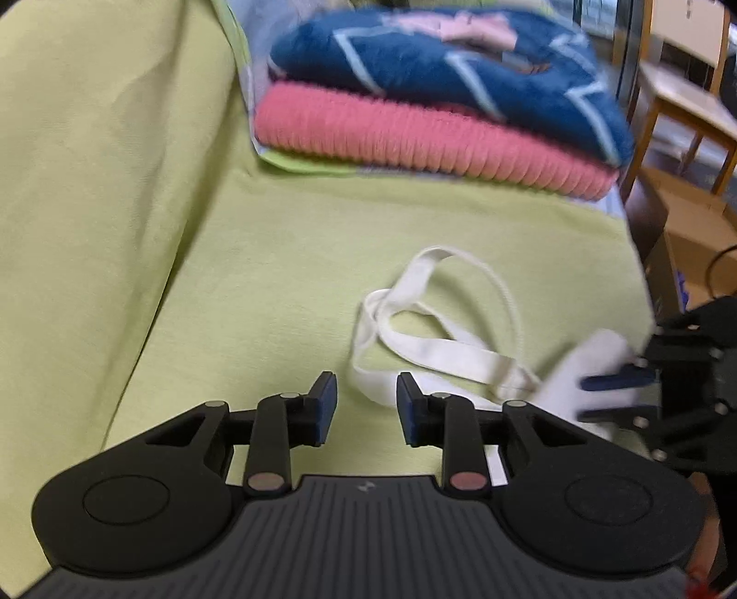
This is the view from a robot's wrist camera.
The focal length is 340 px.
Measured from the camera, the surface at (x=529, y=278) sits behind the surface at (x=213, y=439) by 0.25 m.
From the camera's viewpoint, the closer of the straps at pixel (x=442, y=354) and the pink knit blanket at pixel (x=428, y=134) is the straps.
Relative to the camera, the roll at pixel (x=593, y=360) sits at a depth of 0.21 m.
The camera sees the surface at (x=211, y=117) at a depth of 0.33 m.
